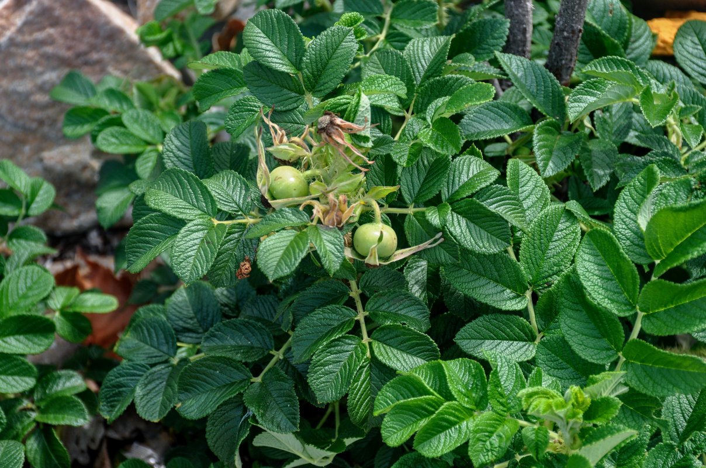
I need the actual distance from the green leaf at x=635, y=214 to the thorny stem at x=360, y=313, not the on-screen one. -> Just about 148 mm.
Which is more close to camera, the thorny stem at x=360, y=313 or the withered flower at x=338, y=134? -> It's the withered flower.
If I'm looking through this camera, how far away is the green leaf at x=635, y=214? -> Around 370 mm.
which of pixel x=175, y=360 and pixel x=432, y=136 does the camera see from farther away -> Pixel x=175, y=360 is the more distant one.
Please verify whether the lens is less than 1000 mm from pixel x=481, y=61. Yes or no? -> yes
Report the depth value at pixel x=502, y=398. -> It's roughly 344 mm from the lens.
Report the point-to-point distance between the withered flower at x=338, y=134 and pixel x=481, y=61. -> It's about 191 mm.
